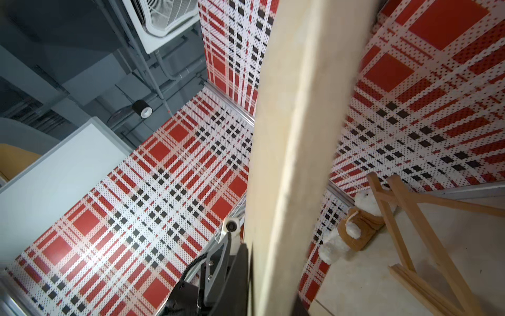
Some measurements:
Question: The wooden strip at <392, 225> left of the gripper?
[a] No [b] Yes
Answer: a

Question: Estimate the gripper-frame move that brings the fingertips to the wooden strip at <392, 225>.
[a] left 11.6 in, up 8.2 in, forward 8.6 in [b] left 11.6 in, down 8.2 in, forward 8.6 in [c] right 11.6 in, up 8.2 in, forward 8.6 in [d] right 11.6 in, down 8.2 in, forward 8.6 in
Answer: d

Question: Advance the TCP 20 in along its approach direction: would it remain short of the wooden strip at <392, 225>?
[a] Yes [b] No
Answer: b

